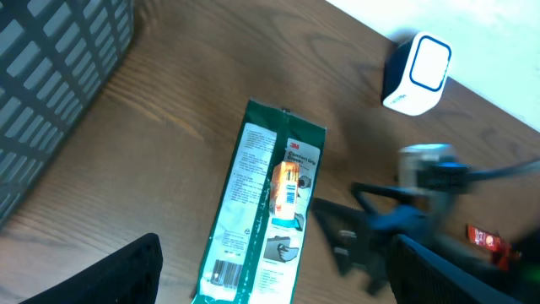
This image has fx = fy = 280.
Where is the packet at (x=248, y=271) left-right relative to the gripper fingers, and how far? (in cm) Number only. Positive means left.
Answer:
+3.1
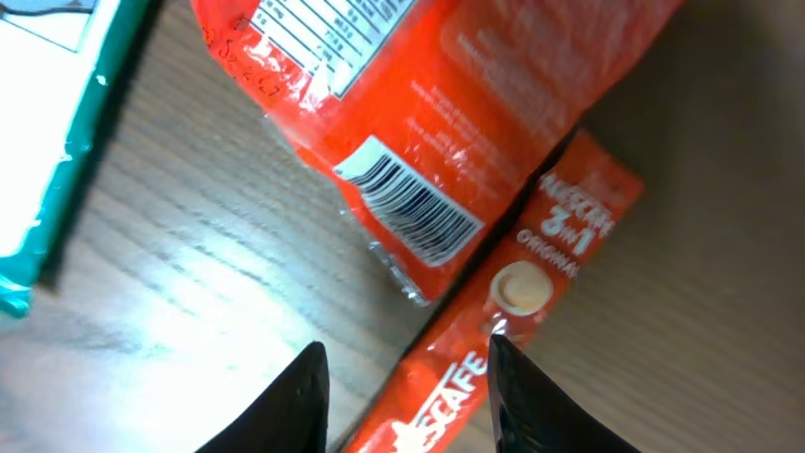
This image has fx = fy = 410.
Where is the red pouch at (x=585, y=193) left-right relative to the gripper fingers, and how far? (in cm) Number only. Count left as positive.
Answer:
-5.8
